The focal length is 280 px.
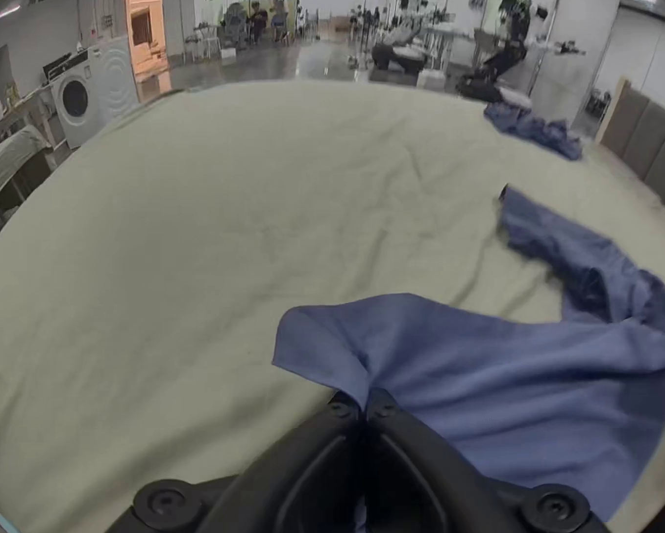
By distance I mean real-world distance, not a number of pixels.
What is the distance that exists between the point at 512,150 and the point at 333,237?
52.3 cm

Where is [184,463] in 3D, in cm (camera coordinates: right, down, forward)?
(-10.7, 13.3, 14.4)

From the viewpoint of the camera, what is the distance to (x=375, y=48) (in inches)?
119.78

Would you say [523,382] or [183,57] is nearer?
[523,382]

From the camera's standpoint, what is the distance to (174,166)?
1.309ft

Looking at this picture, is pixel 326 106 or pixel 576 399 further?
pixel 326 106

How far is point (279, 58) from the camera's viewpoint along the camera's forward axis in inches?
154.19

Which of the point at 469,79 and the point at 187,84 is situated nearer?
the point at 469,79

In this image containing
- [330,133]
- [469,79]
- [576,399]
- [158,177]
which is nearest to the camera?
[576,399]

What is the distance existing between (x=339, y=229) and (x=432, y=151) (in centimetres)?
28.1

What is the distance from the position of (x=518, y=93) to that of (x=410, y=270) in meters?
2.83

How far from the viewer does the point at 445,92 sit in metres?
2.68

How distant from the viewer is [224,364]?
7.69 inches

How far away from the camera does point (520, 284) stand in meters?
0.25

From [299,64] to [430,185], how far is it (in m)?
4.35

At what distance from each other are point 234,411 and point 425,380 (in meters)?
0.13

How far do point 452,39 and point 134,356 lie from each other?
4370 mm

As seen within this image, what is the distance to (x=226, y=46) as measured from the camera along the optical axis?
4.47 metres

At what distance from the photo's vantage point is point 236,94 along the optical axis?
0.68 metres

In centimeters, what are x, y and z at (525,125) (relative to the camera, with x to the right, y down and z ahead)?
(52.5, -40.1, 58.5)

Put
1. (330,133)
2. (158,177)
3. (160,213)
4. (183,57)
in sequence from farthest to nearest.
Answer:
(183,57) → (330,133) → (158,177) → (160,213)

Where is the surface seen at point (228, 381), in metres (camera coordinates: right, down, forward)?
(-0.079, 0.084, 0.187)

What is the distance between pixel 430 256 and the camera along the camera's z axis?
27.5 cm
